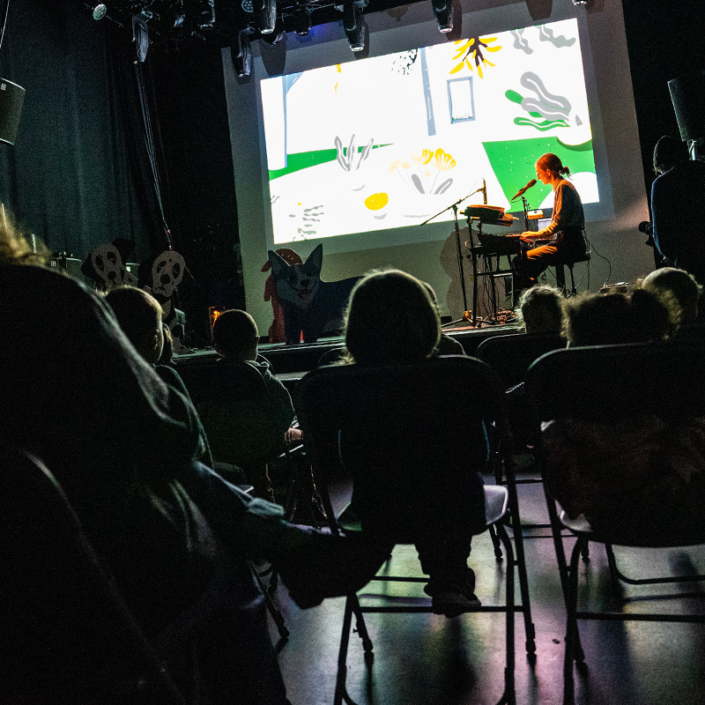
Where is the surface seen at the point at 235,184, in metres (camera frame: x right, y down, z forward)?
(-1.46, -2.11, 7.84)

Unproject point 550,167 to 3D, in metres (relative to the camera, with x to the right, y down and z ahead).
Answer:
(1.77, -1.65, 5.59)

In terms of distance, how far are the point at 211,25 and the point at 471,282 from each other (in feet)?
12.8

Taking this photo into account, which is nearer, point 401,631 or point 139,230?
point 401,631

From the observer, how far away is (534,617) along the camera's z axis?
6.24 feet

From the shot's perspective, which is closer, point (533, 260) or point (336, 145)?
point (533, 260)

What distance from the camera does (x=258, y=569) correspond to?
2.63 meters

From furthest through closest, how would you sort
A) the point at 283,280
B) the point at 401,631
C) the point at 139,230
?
the point at 139,230 → the point at 283,280 → the point at 401,631

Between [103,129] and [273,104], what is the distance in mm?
1966

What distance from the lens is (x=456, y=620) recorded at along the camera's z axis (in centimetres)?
194

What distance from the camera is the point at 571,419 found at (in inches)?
59.2

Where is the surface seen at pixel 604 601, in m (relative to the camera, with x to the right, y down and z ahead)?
(0.78, 0.78, 1.95)

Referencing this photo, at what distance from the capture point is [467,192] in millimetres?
6672

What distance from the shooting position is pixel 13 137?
511 cm

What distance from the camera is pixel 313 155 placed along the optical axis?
7.19 metres

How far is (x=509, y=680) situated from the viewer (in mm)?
1406

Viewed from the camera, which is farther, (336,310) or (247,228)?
(247,228)

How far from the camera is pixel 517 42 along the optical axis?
21.6 feet

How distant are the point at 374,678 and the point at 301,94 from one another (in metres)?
6.85

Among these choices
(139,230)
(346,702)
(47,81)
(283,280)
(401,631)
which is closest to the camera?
(346,702)

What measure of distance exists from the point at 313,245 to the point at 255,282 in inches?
35.0

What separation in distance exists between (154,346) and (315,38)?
669 centimetres

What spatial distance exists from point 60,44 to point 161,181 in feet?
6.11
